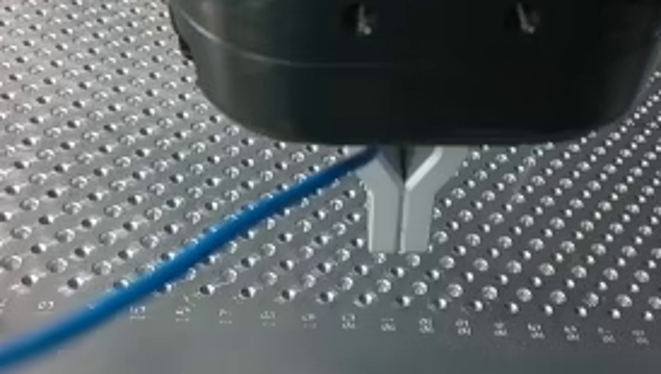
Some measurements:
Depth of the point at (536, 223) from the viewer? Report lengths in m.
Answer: roughly 0.443 m
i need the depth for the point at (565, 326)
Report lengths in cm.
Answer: roughly 38.3 cm
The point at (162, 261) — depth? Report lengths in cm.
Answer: roughly 36.5 cm
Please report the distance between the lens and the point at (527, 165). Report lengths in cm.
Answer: roughly 48.9 cm
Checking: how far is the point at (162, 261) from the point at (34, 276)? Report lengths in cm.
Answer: roughly 5.8 cm
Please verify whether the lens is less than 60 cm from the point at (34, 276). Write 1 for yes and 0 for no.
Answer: 1
